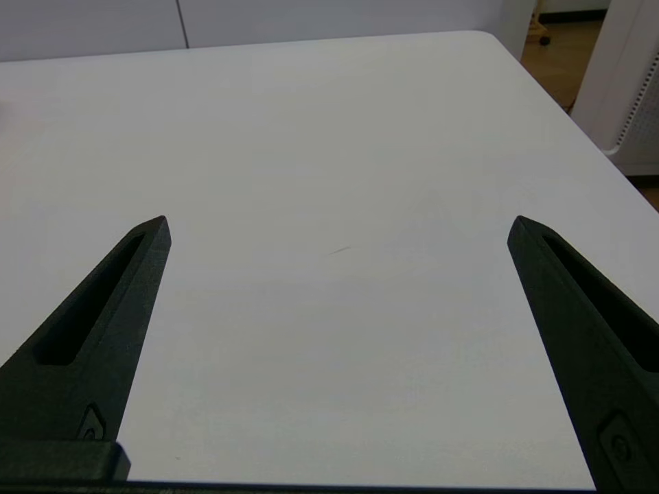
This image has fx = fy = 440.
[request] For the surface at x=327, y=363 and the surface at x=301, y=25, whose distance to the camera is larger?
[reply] The surface at x=301, y=25
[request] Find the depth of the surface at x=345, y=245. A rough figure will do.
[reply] Approx. 321 millimetres
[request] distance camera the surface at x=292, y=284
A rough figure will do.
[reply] Approx. 297 millimetres
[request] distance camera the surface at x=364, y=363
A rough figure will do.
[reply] Approx. 257 millimetres
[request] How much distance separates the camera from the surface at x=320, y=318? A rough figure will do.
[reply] Approx. 278 millimetres
